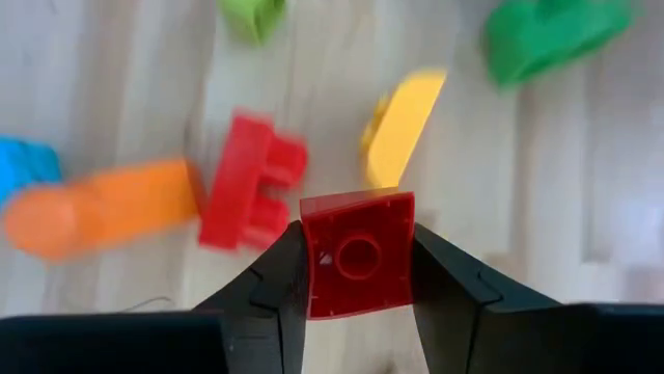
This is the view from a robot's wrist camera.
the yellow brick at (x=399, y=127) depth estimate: 16.0 centimeters
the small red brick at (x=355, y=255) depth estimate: 9.4 centimeters
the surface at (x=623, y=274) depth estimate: 19.4 centimeters
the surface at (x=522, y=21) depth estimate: 17.2 centimeters
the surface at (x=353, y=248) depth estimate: 9.3 centimeters
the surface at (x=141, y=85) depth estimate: 18.7 centimeters
